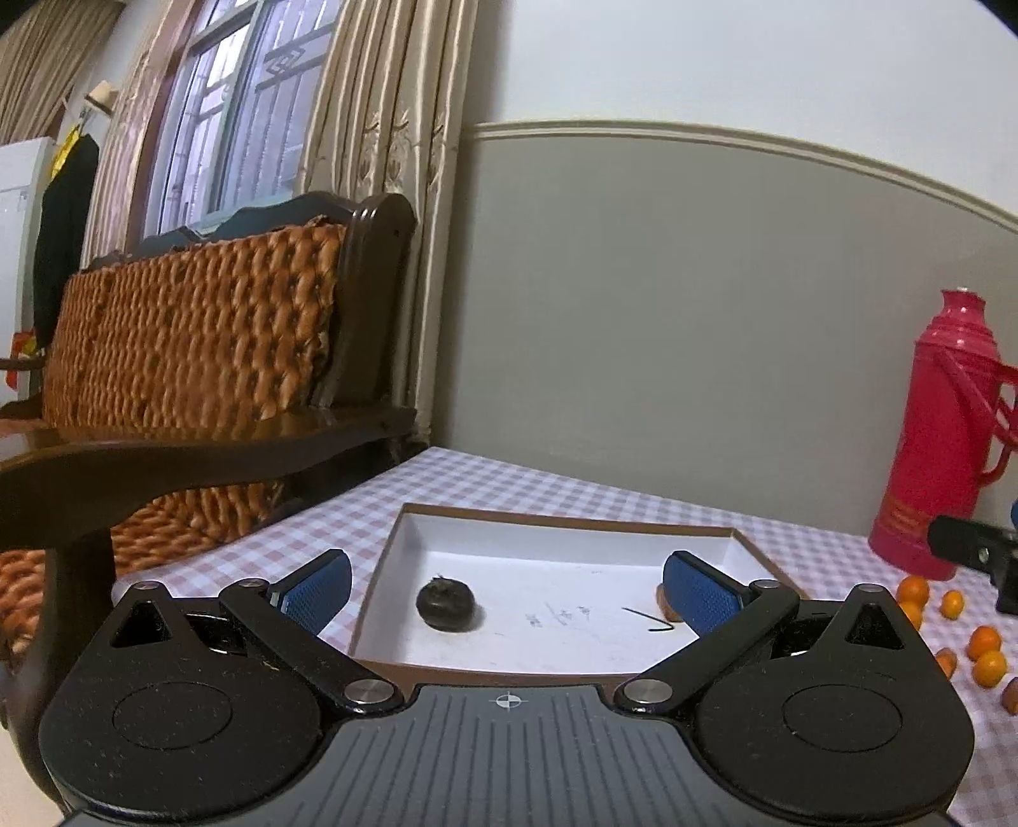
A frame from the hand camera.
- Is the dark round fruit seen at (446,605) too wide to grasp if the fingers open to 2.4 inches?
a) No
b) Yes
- a) No
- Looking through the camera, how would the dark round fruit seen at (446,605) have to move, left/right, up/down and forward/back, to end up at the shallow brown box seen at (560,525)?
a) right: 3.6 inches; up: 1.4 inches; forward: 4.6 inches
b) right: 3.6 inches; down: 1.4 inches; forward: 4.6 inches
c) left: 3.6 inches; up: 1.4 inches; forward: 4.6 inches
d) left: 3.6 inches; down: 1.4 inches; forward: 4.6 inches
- a) right: 3.6 inches; up: 1.4 inches; forward: 4.6 inches
